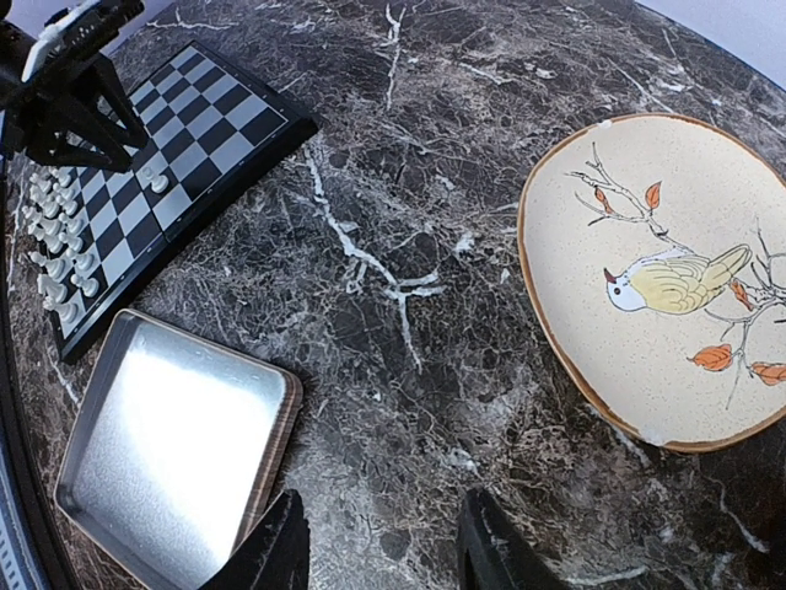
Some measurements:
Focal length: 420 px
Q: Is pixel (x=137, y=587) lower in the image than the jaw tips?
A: Yes.
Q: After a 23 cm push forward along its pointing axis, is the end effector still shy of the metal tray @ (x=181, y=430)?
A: no
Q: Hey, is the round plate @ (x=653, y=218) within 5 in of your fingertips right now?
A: no
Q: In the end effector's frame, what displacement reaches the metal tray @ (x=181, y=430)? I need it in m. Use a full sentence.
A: Move 0.129 m to the left, 0.093 m down and 0.116 m forward.
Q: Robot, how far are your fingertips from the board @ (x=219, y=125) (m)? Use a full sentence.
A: The board @ (x=219, y=125) is located 0.330 m from the end effector's fingertips.
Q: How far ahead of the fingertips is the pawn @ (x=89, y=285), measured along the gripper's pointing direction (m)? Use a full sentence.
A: In the gripper's forward direction, the gap from the tips to the pawn @ (x=89, y=285) measures 0.197 m.
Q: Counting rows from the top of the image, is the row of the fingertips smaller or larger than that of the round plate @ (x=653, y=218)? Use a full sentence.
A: The row number is larger for the fingertips.
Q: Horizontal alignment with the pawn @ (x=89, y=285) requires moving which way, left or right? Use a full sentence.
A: The lateral correction needed for the pawn @ (x=89, y=285) is to the left.
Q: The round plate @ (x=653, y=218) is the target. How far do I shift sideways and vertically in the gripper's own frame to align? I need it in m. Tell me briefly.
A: Move 0.156 m to the right and 0.039 m up.
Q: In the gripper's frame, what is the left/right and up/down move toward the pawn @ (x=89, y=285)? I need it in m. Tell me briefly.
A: Go 0.237 m to the left and 0.028 m down.
